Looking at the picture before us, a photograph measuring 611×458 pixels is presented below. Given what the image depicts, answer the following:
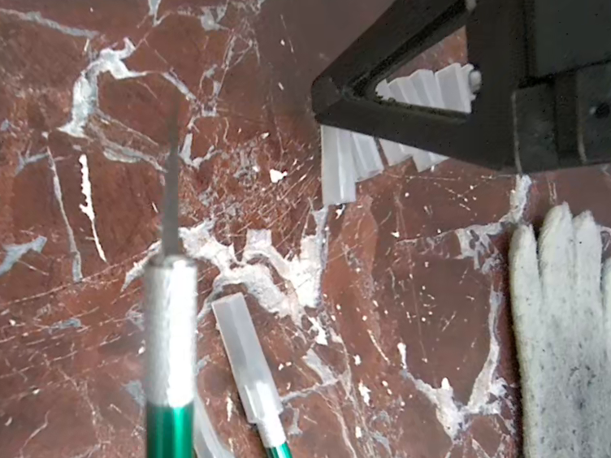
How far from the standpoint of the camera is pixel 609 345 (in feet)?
1.164

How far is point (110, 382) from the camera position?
0.152 m

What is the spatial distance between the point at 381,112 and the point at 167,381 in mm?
148

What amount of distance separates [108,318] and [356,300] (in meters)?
0.109

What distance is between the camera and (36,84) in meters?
0.158

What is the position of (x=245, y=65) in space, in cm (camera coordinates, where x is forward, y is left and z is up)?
(22.1, 2.5, 5.9)

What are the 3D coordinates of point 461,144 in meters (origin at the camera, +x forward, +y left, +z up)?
(0.182, -0.043, 0.022)

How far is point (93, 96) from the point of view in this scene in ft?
0.563

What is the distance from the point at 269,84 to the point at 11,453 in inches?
6.29

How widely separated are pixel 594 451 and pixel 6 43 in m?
0.328

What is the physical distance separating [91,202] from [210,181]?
47 mm

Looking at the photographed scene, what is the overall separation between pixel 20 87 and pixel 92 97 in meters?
0.023

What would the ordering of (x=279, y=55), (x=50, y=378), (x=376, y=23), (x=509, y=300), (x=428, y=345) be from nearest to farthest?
(x=50, y=378) → (x=376, y=23) → (x=279, y=55) → (x=428, y=345) → (x=509, y=300)

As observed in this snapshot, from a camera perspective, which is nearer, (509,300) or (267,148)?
(267,148)

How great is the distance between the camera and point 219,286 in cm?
18.8

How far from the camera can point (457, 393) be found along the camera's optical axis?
263 mm

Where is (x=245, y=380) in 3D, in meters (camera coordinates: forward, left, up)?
(0.177, 0.020, -0.047)

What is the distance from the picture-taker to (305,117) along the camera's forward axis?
0.237 metres

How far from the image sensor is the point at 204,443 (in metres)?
0.158

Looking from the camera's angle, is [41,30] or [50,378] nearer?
[50,378]

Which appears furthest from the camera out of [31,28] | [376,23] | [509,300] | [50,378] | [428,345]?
[509,300]

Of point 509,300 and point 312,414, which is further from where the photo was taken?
point 509,300

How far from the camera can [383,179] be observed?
10.30 inches
